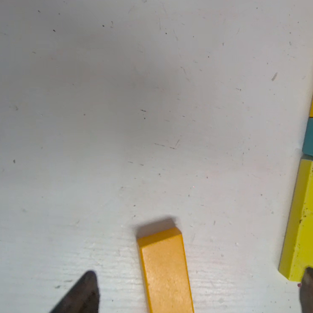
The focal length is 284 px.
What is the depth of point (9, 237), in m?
0.17
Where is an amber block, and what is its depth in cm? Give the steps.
Pixel: (166, 284)
Edges: (143, 282), (188, 276)
Size in the image = √((188 − 143)² + (282 − 276)²) = 45 px
Actual size ≈ 2.9 cm
Distance = focal length × actual size / size in the image = 284 × 2.9 / 45 = 18.3 cm
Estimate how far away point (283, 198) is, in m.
0.23
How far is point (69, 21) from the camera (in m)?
0.18
